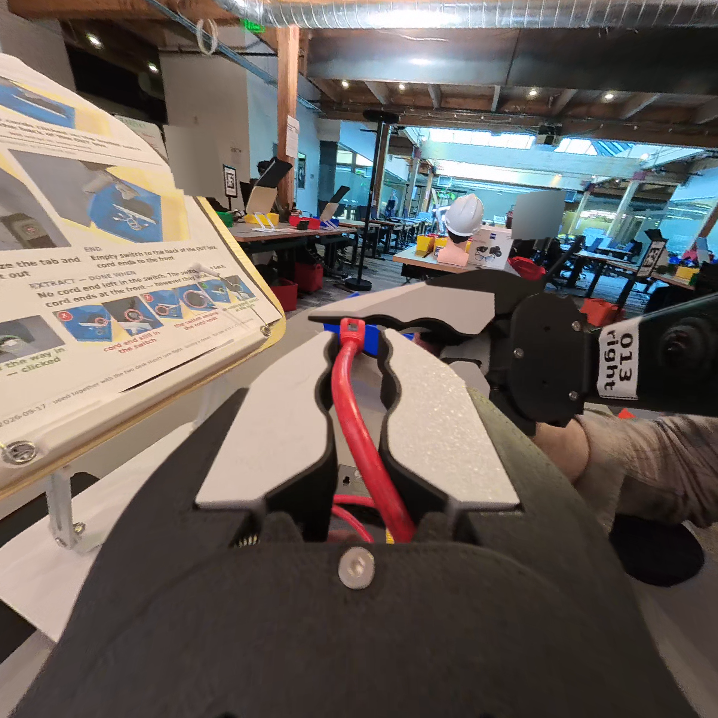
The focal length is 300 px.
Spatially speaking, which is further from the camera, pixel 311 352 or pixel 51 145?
pixel 51 145

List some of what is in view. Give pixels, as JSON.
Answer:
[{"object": "red cord", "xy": [354, 407]}]

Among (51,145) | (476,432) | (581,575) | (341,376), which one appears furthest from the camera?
(51,145)

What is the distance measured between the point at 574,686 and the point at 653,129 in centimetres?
789.5

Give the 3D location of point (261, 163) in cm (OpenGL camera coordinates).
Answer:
(-104.3, 208.7, -322.4)

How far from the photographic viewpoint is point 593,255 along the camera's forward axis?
185.96 inches

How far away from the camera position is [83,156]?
0.847 feet

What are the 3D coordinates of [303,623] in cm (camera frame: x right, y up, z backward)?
(-0.8, -3.8, -4.3)

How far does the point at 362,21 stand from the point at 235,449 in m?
4.524

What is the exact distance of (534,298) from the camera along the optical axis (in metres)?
0.169

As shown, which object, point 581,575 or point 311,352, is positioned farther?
point 311,352

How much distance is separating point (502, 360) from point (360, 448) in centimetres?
12.5

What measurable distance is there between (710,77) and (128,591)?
508.8 centimetres

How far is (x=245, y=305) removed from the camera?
320mm

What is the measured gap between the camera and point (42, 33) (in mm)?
4729

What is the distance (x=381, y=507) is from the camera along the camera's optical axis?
75mm

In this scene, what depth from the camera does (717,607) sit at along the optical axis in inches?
11.59

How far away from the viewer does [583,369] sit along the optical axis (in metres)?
0.172
